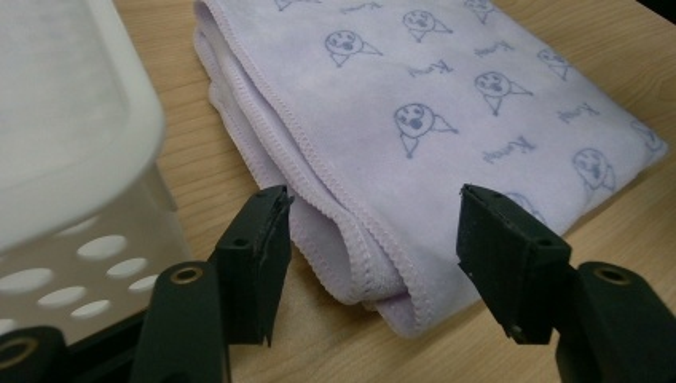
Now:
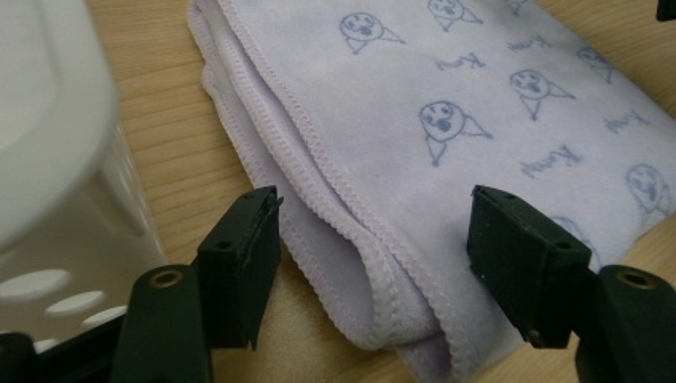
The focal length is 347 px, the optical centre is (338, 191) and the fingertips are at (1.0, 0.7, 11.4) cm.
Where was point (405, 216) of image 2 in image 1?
[382, 200]
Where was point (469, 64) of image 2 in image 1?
[438, 70]
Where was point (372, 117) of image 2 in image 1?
[353, 120]
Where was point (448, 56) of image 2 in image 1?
[420, 64]
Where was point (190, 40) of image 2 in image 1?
[197, 62]
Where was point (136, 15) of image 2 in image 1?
[149, 43]
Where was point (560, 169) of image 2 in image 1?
[516, 156]
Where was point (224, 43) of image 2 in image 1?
[226, 64]
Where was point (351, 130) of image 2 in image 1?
[335, 131]
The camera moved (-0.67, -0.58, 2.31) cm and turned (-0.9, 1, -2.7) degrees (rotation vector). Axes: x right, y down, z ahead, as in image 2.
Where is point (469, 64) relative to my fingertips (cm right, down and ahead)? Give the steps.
In image 1: (438, 70)
Lens distortion: small
Without the rotation = (438, 70) rotated by (0.9, -1, 2.7) degrees = (438, 69)
Parallax in x = 438 - 469 = -31 px
Pixels from centre = 438 - 338 = 100 px
Depth = (focal length * move right - pixels from centre * move ahead) / parallax = (347 * (-0.67) - 100 * 2.31) / (-31) = (-232.49 - 231) / (-31) = -463.49 / (-31) = 15.0 cm
Right of the camera = (x - centre x) * depth / focal length = (469 - 338) * 15.0 / 347 = 5.7 cm
Down from the camera = (y - centre y) * depth / focal length = (64 - 191) * 15.0 / 347 = -5.5 cm
Offset = (right, down, depth) - fingertips = (5.7, -5.5, 15.0) - (1.0, 0.7, 11.4) = (4.7, -6.2, 3.6) cm
Between the fingers? no
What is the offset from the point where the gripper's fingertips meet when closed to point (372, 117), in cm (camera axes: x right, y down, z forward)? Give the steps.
In image 1: (353, 120)
Lens distortion: small
Without the rotation = (353, 120) rotated by (0.9, -1, 2.7) degrees = (350, 115)
Parallax in x = 350 - 372 = -22 px
Pixels from centre = 350 - 338 = 12 px
Depth = (focal length * move right - pixels from centre * move ahead) / parallax = (347 * (-0.67) - 12 * 2.31) / (-22) = (-232.49 - 27.72) / (-22) = -260.21 / (-22) = 11.8 cm
Right of the camera = (x - centre x) * depth / focal length = (372 - 338) * 11.8 / 347 = 1.2 cm
Down from the camera = (y - centre y) * depth / focal length = (117 - 191) * 11.8 / 347 = -2.5 cm
Offset = (right, down, depth) - fingertips = (1.2, -2.5, 11.8) - (1.0, 0.7, 11.4) = (0.2, -3.2, 0.4) cm
Between the fingers? no
